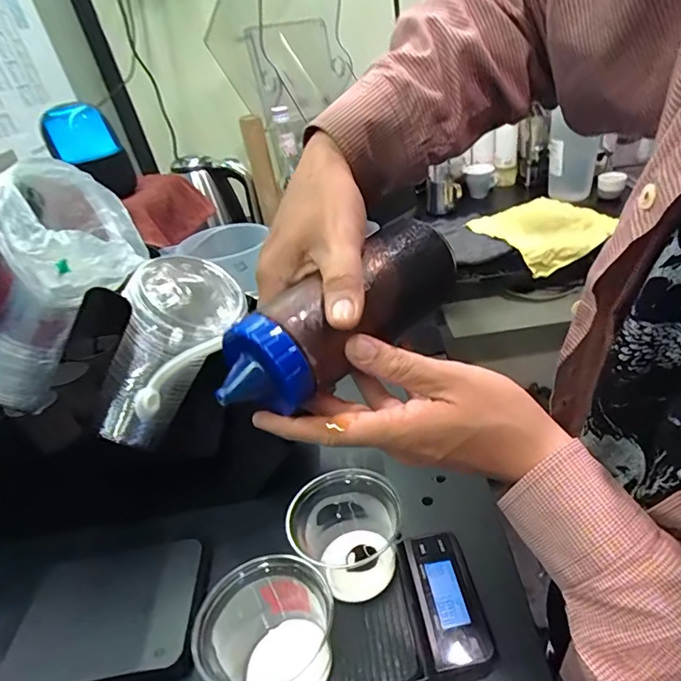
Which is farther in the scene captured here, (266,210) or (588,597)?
(266,210)

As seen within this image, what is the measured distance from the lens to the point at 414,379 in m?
0.275

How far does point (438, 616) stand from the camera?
0.394 m

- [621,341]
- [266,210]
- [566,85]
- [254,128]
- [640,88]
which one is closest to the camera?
[621,341]

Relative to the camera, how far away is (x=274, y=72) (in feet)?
3.285

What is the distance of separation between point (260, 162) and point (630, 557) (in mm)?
971

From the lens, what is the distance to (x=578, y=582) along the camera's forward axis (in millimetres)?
231

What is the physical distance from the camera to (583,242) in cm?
102.3

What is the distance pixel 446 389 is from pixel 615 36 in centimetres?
25.0

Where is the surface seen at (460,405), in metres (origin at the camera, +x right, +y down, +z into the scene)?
(0.069, 0.038, 0.261)

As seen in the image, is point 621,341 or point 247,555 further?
point 247,555

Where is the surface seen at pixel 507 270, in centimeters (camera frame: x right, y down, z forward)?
(38.2, -15.4, 105.9)

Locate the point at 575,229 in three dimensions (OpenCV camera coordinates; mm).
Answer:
(551, -255, 1082)

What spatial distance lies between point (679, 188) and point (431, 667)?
1.242 ft

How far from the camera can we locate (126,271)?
0.463 m

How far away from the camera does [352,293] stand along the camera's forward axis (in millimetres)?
273

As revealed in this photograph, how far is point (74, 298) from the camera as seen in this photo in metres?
0.430

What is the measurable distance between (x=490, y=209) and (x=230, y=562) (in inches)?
45.39

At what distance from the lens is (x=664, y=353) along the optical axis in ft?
0.833

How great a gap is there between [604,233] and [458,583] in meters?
0.888

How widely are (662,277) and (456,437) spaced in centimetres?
13.4

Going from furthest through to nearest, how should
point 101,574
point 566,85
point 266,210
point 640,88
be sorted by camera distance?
1. point 266,210
2. point 101,574
3. point 566,85
4. point 640,88

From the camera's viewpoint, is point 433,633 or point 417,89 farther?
point 433,633
